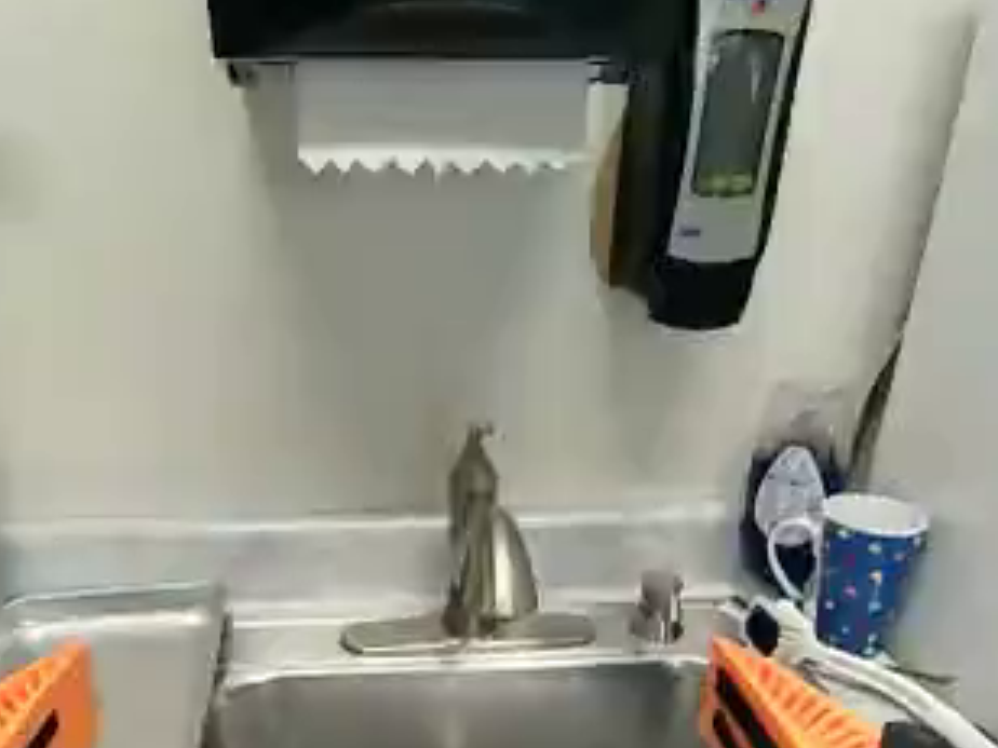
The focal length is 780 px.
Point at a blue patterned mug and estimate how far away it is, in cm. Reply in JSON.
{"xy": [870, 532], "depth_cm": 69.2}
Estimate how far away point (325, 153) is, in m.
0.530
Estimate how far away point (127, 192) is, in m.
0.706
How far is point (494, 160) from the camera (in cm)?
54.0
